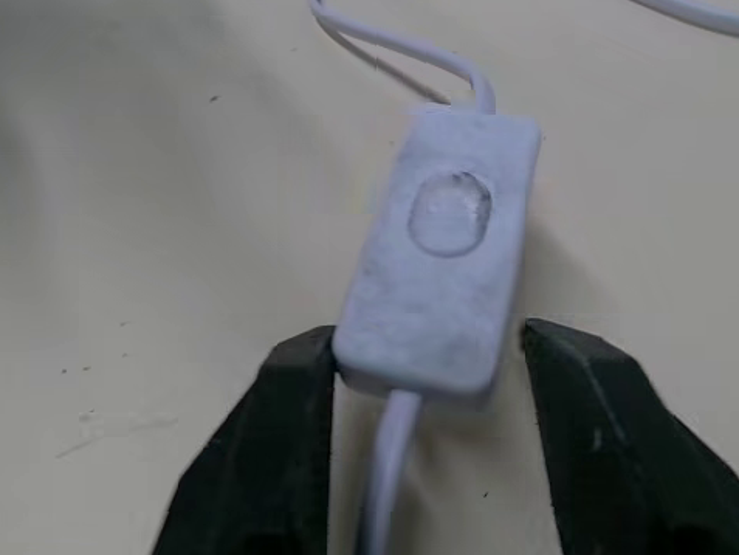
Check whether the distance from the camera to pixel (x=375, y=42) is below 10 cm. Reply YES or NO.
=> NO
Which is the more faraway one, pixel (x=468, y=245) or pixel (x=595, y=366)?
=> Pixel (x=468, y=245)
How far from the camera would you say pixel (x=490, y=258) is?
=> 9.9 cm
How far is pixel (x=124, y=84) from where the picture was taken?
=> 18.2 cm
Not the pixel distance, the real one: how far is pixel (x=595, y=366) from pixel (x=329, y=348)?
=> 3.6 cm
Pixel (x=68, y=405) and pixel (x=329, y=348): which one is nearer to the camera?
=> Pixel (x=329, y=348)
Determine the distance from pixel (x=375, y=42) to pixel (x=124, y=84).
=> 7.6 cm
